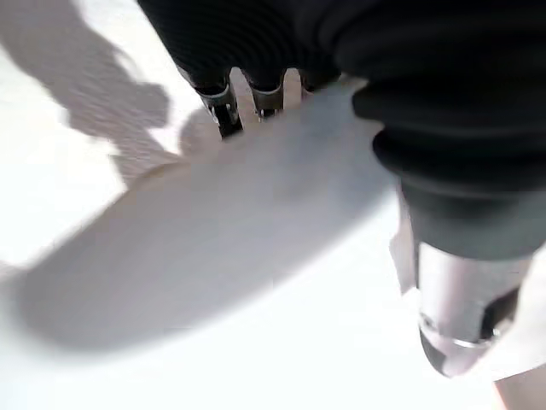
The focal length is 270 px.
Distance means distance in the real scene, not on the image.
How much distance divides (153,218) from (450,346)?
0.399 feet

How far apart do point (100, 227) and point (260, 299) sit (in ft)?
0.212

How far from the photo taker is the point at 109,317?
83mm

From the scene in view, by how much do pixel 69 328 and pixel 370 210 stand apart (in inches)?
4.03

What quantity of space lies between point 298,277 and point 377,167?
4.6cm

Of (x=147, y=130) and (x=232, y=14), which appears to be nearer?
(x=232, y=14)

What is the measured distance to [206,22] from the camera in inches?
2.76

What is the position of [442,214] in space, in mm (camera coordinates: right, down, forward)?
(41, -1, 68)

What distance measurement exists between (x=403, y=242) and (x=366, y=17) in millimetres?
77

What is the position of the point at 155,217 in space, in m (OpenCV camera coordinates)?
(-0.044, -0.001, 0.096)

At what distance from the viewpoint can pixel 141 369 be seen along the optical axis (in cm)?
7.8

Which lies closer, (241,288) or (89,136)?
(241,288)

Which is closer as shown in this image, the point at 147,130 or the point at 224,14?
the point at 224,14

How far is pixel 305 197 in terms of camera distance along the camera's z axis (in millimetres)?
93

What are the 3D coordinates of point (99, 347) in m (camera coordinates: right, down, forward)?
(-0.053, 0.038, 0.079)

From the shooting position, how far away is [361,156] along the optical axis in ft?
0.320

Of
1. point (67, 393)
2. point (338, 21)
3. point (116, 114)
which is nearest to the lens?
point (338, 21)

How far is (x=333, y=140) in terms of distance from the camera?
0.336ft

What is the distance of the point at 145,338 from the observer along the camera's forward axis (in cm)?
7.9

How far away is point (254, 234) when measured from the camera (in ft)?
0.296

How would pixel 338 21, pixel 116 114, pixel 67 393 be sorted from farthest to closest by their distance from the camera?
pixel 116 114, pixel 67 393, pixel 338 21

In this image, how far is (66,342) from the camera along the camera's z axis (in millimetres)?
82

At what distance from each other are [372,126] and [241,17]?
55 millimetres
